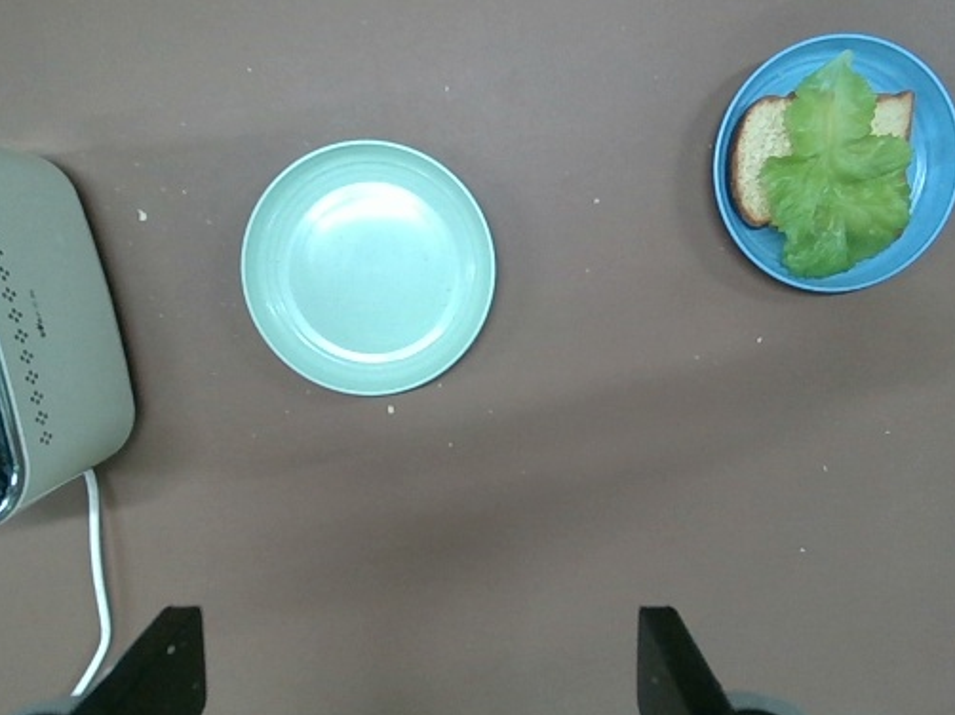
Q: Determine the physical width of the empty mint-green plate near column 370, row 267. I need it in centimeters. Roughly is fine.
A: Around 20cm
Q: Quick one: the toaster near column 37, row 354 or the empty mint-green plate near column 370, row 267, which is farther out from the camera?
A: The empty mint-green plate
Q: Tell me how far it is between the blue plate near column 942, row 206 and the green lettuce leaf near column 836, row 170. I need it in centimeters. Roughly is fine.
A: Around 10cm
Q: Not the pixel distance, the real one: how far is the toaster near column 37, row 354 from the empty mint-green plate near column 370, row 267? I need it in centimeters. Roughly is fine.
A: Around 24cm
